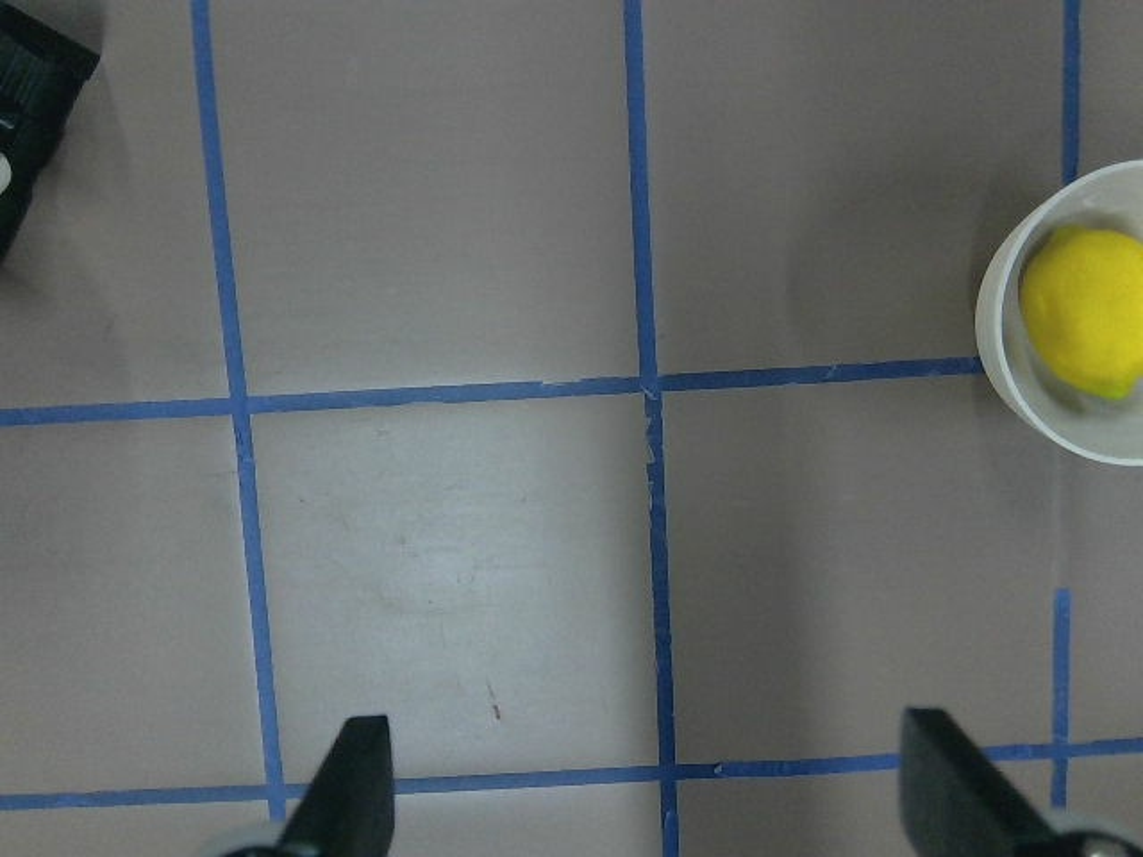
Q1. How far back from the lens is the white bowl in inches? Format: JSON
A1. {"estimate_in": 17.0}

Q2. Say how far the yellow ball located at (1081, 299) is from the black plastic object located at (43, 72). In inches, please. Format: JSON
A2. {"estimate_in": 22.0}

